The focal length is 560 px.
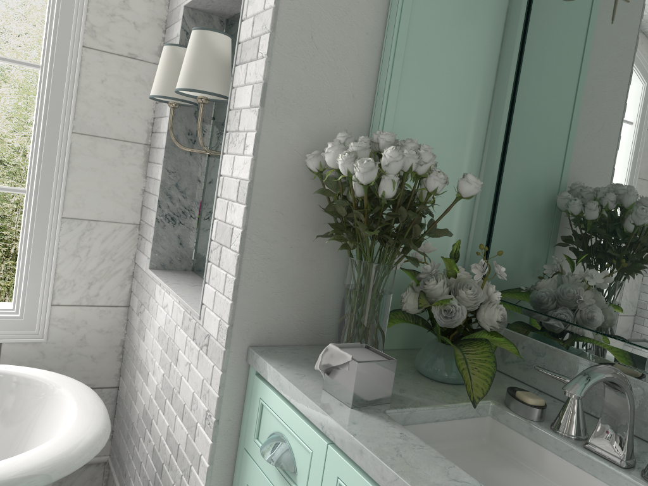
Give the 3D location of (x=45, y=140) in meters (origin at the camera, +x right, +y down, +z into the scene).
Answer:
(-1.16, -0.33, 2.34)

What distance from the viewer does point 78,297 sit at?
2.48 meters

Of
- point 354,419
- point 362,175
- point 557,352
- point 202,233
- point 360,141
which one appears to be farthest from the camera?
point 202,233

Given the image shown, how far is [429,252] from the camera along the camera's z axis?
1.62 metres

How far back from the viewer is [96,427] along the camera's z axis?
178 centimetres

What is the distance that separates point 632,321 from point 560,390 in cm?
28

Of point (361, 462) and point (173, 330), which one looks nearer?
point (361, 462)

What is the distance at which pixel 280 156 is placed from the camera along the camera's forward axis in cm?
155

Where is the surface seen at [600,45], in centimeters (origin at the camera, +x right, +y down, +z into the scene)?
(76, -47, 153)

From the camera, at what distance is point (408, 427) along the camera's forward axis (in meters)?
1.31

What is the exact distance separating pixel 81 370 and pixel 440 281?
1.82 metres

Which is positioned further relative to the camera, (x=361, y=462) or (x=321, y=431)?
(x=321, y=431)

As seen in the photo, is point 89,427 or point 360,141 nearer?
point 360,141

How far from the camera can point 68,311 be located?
2.47 meters

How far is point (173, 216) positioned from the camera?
2364mm

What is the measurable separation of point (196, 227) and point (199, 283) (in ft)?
1.03

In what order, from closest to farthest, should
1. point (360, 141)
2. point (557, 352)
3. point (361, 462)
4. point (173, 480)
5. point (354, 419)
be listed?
point (361, 462)
point (354, 419)
point (360, 141)
point (557, 352)
point (173, 480)

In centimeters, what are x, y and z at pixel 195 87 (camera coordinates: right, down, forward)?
(-40, -41, 174)

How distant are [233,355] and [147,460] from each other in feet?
2.75

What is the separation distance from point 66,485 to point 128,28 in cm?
207

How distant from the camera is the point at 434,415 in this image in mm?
1342

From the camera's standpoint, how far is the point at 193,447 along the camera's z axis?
66.2 inches

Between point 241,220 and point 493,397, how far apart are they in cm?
82
